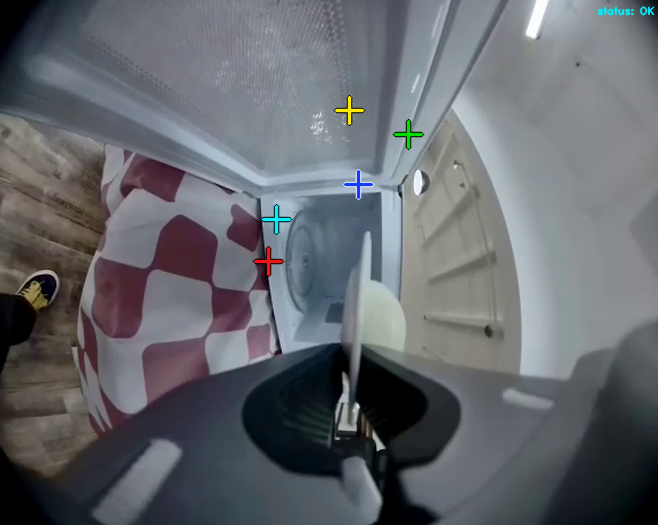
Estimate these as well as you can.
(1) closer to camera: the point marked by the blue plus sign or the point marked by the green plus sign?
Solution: The point marked by the green plus sign
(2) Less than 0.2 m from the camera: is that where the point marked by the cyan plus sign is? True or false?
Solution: False
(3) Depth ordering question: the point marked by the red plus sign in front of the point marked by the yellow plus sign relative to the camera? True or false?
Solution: False
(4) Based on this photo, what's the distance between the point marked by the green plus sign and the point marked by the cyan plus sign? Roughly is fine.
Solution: 0.25 m
